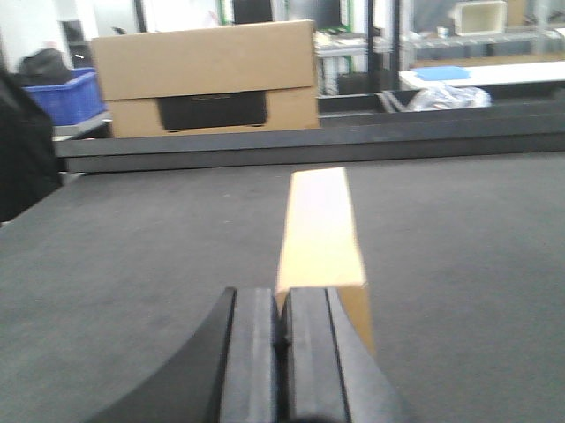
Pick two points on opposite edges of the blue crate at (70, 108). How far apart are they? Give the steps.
Physical span ≈ 15.0 cm
Opposite edges: (62, 85), (76, 123)
Apparent span = √((76 − 62)² + (123 − 85)²) = 40 px
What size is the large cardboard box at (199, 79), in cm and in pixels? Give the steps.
Physical span ≈ 46.9 cm
Opposite edges: (100, 86), (315, 73)
Apparent span = √((315 − 100)² + (86 − 73)²) = 215 px
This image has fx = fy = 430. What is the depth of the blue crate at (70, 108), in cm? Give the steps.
Depth = focal length × physical span ÷ apparent span = 430 × 15.0 ÷ 40 = 161.2 cm
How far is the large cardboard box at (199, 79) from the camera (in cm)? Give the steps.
Depth = focal length × physical span ÷ apparent span = 430 × 46.9 ÷ 215 = 93.8 cm
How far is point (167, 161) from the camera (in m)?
1.000
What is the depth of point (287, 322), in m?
0.101
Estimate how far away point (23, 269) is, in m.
0.639
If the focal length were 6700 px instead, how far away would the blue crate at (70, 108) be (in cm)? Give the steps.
Depth = focal length × physical span ÷ apparent span = 6700 × 15.0 ÷ 40 = 2512.5 cm
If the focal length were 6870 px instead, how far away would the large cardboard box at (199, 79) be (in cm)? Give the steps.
Depth = focal length × physical span ÷ apparent span = 6870 × 46.9 ÷ 215 = 1498.6 cm
